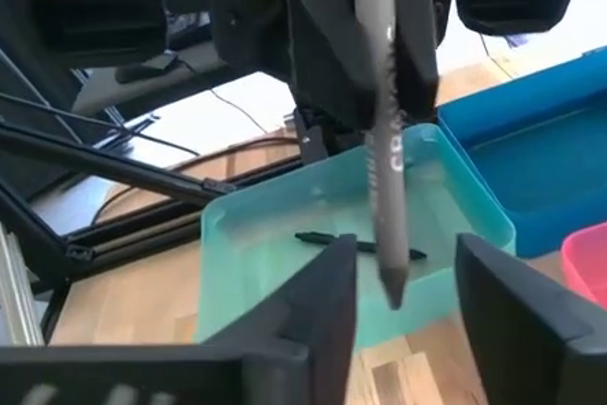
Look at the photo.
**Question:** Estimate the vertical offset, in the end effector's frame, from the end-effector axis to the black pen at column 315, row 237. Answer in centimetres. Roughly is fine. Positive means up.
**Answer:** -17

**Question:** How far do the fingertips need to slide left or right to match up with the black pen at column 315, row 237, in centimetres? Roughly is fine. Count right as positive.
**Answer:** -7

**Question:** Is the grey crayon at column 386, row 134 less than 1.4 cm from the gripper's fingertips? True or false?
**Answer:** false

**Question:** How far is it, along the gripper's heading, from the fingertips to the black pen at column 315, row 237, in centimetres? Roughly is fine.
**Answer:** 32

